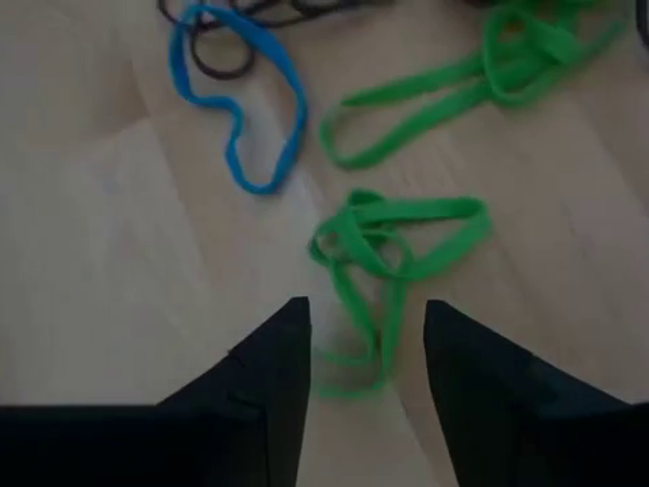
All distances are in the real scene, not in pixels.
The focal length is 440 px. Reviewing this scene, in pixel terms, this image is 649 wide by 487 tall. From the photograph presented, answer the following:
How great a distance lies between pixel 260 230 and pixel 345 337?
0.044m

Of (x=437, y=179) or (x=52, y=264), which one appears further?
(x=52, y=264)

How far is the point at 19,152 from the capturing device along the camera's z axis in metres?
0.171

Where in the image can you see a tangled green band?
[394,250]

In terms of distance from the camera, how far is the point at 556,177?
0.130 m

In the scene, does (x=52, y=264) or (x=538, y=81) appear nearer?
(x=538, y=81)

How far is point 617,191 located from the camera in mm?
126

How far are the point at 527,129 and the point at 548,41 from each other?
0.026 m

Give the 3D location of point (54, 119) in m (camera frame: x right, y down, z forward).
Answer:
(-0.105, -0.048, 0.170)

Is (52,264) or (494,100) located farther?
(52,264)

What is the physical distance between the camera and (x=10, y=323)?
0.160 metres

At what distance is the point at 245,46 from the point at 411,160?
73 millimetres

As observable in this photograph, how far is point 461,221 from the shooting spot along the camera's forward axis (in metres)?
0.133

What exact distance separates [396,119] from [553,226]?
58mm

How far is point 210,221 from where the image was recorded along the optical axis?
15.0cm

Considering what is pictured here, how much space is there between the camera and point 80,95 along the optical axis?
0.554 feet

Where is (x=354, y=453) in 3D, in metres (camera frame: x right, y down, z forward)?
(0.009, 0.062, 0.129)

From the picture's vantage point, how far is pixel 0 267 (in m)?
0.164
